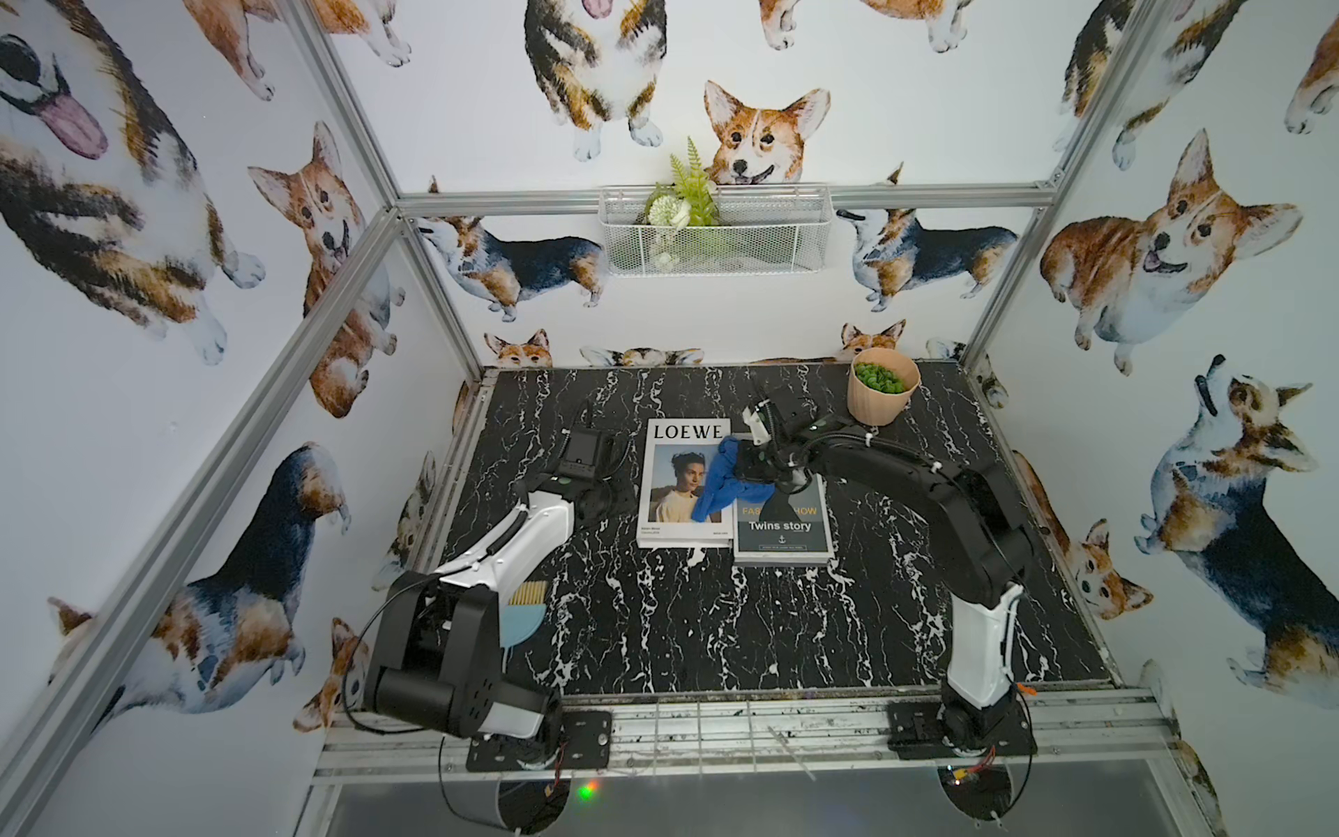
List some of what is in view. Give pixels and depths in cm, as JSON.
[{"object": "beige pot with green plant", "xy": [882, 382], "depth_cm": 105.3}]
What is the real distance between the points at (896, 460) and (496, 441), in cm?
83.6
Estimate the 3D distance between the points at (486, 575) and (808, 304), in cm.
88.8
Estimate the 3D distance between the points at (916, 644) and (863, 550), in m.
0.171
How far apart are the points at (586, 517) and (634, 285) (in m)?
0.613
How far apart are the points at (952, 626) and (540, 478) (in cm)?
53.3
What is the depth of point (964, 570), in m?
0.527
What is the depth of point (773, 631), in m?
0.855
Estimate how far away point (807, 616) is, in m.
0.870
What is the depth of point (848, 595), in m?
0.890
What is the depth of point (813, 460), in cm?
70.6
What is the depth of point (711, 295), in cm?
113.2
